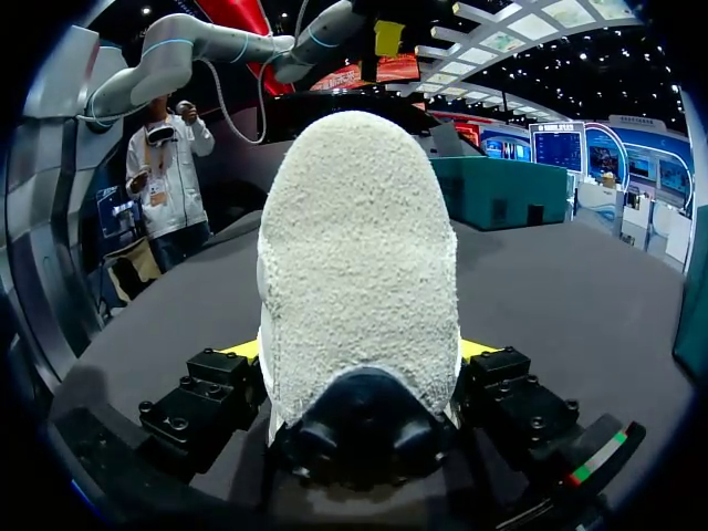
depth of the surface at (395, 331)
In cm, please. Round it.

6cm.

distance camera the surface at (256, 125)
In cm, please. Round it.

217cm.

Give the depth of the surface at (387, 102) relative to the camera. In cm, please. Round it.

229cm.

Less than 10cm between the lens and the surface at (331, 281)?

Yes.

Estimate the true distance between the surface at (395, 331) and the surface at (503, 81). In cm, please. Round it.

732cm.

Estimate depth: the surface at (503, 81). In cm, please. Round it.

410cm.

